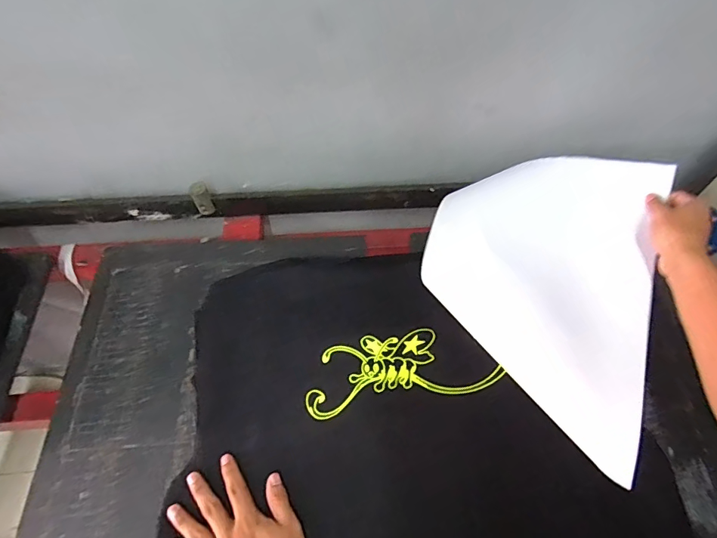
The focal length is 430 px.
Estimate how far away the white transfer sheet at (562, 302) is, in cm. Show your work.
Edges: (624, 160), (624, 488)
True size ≈ 43.8 cm
Size in pixels = 488 − 160 = 328 px
Depth = focal length × true size ÷ size in pixels = 430 × 43.8 ÷ 328 = 57.4 cm
